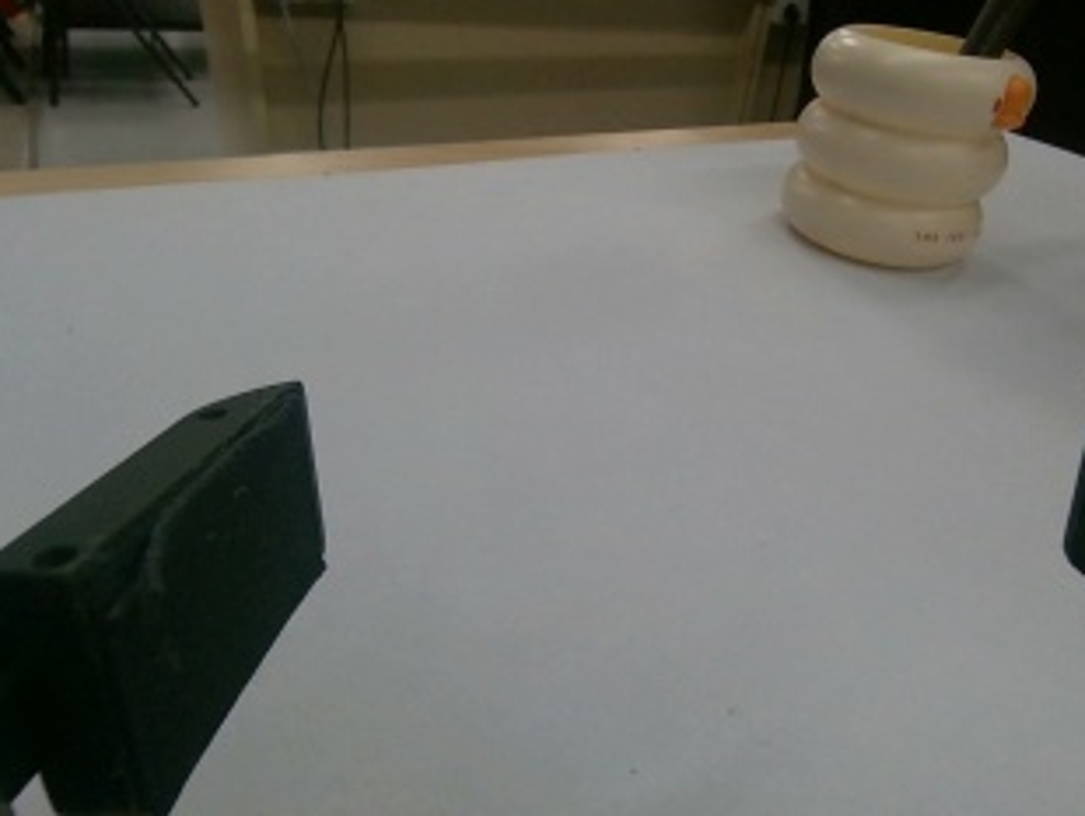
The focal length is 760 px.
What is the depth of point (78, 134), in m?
2.373
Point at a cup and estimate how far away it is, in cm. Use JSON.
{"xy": [915, 110], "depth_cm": 33.5}
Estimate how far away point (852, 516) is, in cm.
22.2
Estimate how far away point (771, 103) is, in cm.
199.9
